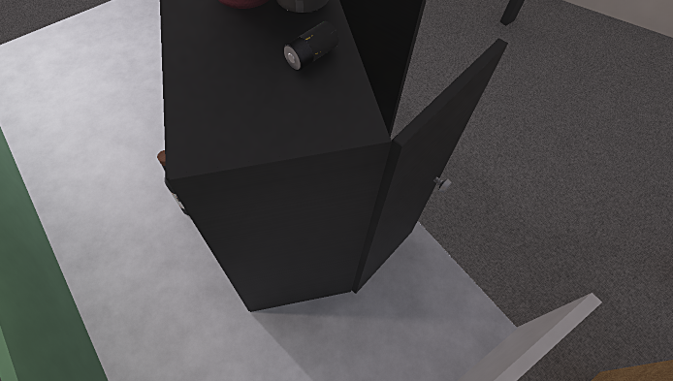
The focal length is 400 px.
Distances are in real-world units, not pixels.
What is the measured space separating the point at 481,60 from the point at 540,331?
0.483 m

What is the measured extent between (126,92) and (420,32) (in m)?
1.825

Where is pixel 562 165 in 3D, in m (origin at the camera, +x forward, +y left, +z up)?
(2.043, -1.092, 0.120)

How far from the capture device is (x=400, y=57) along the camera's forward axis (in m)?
0.737

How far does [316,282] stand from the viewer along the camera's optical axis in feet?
2.711

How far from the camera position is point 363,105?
18.48 inches

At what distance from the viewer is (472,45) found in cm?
245.1

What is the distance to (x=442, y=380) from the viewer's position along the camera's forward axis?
86.5cm

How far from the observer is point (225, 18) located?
536 mm

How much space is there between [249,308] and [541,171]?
1.674m

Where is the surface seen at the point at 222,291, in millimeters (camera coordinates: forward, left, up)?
(935, 273, -240)

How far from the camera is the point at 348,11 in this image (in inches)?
29.06

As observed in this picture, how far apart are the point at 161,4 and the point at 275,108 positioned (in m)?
0.250

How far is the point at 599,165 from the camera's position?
2.052 metres

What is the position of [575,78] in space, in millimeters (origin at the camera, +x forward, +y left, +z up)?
(2344, -1311, 618)

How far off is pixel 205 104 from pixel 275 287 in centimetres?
44.6

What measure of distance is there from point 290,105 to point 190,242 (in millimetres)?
656

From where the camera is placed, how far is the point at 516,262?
177.6cm
